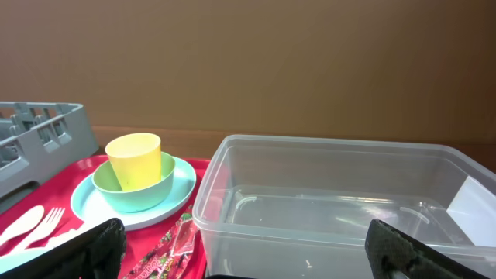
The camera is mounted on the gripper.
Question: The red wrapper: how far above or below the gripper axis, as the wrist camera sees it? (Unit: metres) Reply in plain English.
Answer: The red wrapper is 0.170 m down.

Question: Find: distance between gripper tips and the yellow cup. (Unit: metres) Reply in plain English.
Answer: Approximately 0.283 m.

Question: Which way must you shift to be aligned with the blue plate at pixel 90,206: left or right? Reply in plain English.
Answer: Confirmed: left.

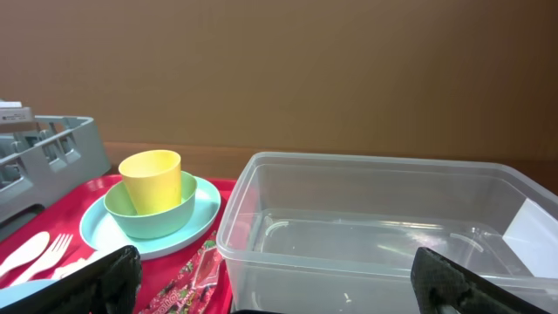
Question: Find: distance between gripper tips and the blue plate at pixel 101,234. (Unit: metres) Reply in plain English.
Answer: Approximately 0.359 m.

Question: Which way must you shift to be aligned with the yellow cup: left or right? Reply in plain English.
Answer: Confirmed: left.

